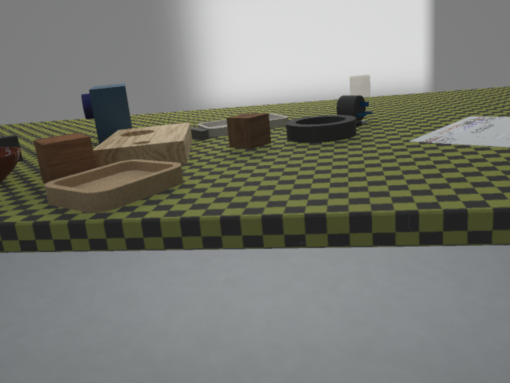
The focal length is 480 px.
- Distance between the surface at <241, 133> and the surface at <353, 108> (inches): 9
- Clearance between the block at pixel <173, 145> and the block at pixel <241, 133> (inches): 2
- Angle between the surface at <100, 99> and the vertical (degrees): 0
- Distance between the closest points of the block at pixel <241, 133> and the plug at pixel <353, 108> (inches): 7
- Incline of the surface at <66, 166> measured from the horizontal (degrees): 90
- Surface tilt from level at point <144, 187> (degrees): 90
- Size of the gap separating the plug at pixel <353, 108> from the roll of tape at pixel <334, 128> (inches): 2
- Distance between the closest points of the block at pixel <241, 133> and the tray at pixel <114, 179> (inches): 6
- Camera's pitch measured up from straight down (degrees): 74
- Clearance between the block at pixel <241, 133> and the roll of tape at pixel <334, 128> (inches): 1
